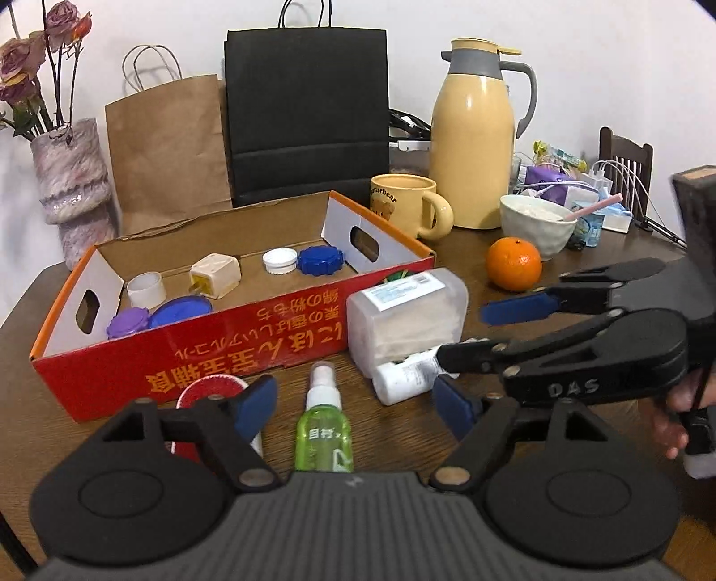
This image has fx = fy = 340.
### If the image is cropped to the columns between its left edge and the purple cap near x=128, y=321's center, is the blue cap near x=317, y=261's center inside the crop?
no

### Sweeping the blue cap near x=317, y=261 away from the purple cap near x=128, y=321 means moving it which way in the image, right or left?
right

